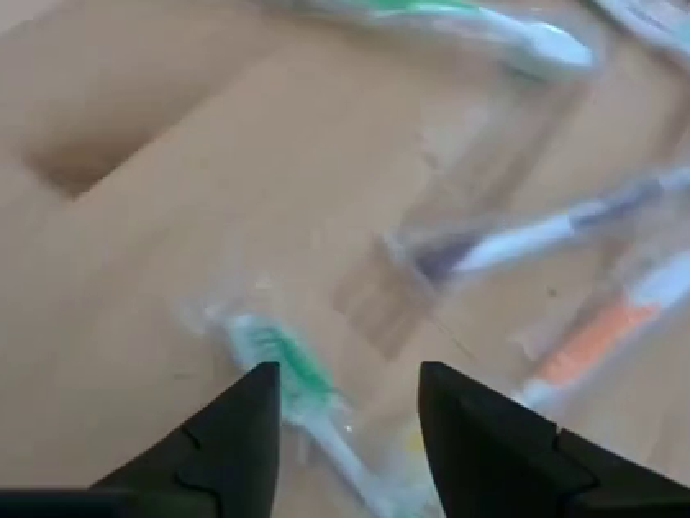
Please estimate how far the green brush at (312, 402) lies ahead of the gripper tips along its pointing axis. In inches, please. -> 1.0
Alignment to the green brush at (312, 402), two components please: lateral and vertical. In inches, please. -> left by 0.3, down by 0.8
